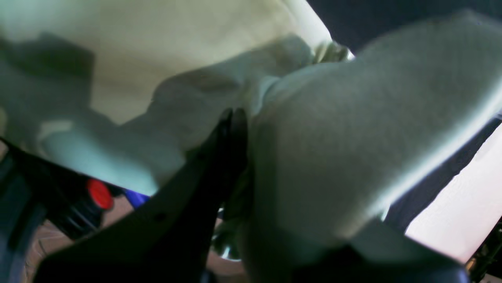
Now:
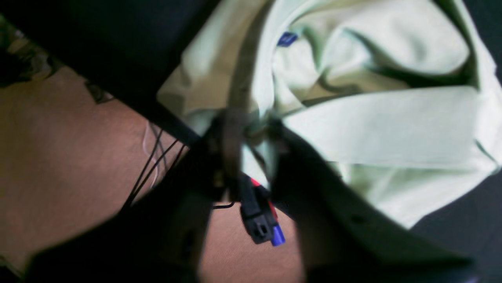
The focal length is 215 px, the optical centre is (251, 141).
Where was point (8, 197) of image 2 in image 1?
out of view
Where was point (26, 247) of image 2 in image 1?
out of view
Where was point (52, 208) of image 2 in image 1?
out of view
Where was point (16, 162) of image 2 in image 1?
out of view
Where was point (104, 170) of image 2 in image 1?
out of view
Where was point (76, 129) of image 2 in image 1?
out of view
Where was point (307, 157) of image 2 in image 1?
on the gripper
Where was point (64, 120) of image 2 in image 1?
out of view
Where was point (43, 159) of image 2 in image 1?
out of view
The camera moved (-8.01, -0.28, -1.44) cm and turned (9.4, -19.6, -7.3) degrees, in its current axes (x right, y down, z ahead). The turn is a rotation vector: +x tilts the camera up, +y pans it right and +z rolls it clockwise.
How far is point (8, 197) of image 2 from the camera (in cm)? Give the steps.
In image 1: out of view, so can't triangulate
Estimated depth ≈ 92.0 cm
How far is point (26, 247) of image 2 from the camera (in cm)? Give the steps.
In image 1: out of view, so can't triangulate
Estimated depth ≈ 100.3 cm
